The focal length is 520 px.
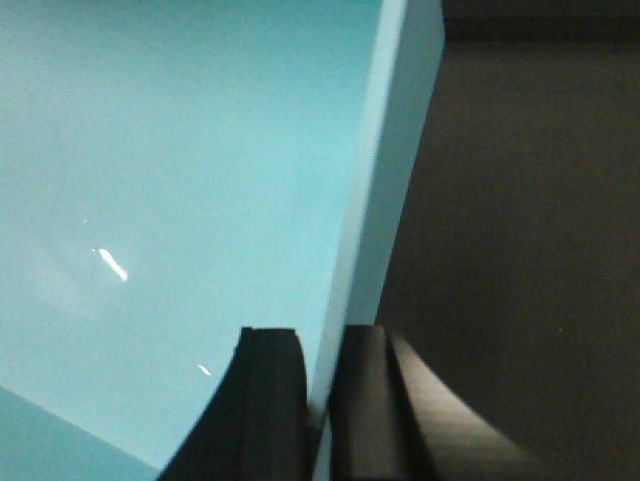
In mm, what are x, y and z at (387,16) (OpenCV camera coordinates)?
(15, -48, 110)

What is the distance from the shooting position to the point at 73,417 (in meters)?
0.231

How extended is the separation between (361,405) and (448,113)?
73.0 centimetres

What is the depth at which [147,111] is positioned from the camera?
0.730 ft

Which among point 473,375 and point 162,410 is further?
point 473,375

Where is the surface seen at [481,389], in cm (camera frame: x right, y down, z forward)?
(15.3, 14.1, 50.0)

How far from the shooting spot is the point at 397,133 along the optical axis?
0.133 meters

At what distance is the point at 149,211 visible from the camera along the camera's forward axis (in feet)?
0.725

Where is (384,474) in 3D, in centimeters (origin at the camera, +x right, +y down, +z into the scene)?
(0.9, 3.4, 7.7)

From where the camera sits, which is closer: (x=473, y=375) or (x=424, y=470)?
(x=424, y=470)

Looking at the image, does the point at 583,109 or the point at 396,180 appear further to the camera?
the point at 583,109

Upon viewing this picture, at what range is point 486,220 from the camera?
63.0 centimetres

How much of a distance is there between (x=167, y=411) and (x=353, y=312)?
12.8 cm

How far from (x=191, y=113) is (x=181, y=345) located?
96mm

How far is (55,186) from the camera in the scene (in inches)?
9.41

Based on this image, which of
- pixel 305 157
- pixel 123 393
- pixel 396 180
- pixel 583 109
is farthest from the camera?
pixel 583 109

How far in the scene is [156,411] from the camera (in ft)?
0.707

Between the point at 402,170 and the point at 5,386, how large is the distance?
0.217 m

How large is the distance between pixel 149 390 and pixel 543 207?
0.537 metres

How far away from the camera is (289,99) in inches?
7.79

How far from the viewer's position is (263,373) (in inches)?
3.72

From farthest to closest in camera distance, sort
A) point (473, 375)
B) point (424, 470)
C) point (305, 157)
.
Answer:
1. point (473, 375)
2. point (305, 157)
3. point (424, 470)
